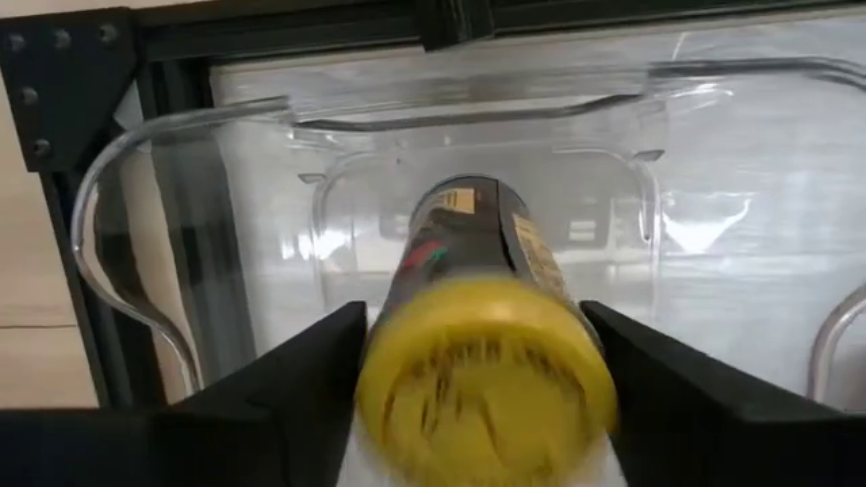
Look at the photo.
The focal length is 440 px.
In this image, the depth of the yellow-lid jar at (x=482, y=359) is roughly 73 millimeters.
